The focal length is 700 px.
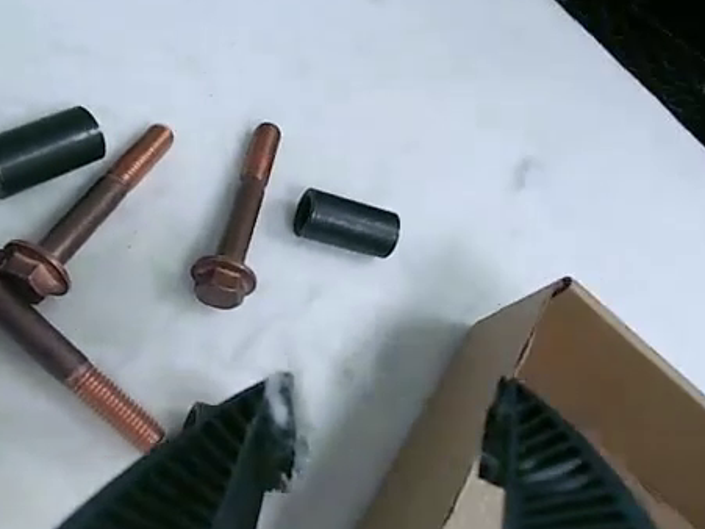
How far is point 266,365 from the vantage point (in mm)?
230

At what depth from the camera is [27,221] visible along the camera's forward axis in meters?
0.21

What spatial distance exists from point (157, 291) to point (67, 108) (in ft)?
0.23

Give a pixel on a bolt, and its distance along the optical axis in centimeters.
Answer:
(38,341), 18.9 centimeters

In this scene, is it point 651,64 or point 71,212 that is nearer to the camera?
point 71,212

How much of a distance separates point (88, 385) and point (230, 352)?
0.05 meters

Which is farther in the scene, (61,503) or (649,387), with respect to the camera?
(649,387)

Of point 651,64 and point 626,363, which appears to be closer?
point 626,363

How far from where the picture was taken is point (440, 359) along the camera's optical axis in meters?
0.27

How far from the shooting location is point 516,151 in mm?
342

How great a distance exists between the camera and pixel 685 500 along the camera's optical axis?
0.907 feet

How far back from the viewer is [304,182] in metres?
0.27

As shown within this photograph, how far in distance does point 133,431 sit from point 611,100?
1.047ft

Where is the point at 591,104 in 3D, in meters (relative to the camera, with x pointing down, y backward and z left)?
(-0.086, -0.387, -0.129)

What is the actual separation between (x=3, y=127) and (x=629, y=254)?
27.9 centimetres

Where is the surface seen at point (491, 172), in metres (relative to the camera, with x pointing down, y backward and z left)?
(-0.042, -0.326, -0.064)

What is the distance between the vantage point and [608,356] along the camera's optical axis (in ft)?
0.80

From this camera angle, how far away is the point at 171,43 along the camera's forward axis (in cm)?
27.0
